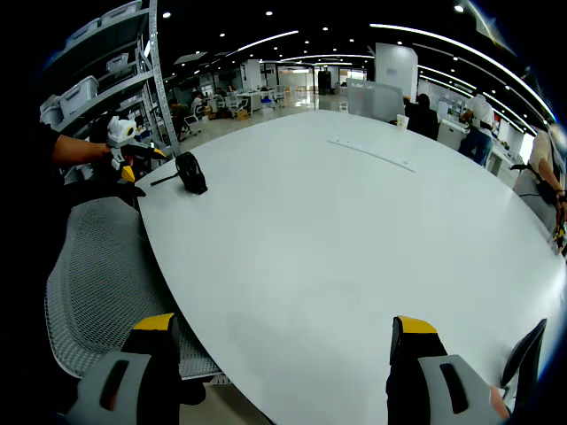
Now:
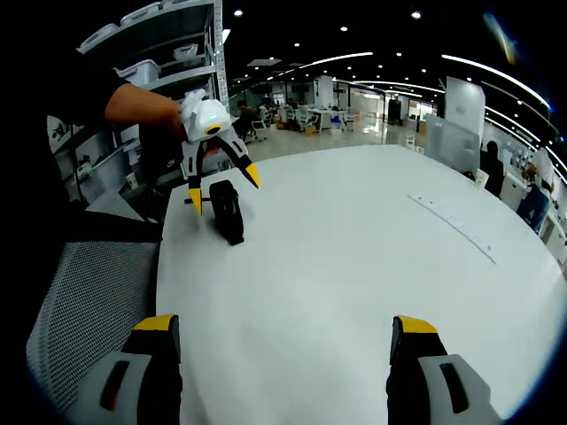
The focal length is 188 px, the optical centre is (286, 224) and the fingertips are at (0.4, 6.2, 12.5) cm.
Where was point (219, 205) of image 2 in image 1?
[186, 170]
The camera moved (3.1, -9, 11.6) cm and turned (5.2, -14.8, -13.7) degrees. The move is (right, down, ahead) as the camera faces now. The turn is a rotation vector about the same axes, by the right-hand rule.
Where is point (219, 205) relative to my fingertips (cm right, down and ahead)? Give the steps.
Match in image 1: (186, 170)
Lens distortion: too large to triangulate
Depth by eye ≈ 31.9 cm
Right of the camera ≈ -11.9 cm
Down from the camera ≈ -3.4 cm
Offset = (right, down, depth) - fingertips = (-11.9, -3.4, 31.9) - (0.4, 6.2, 12.5) = (-12.3, -9.6, 19.4) cm
Would the fingertips close on that exact spot? no
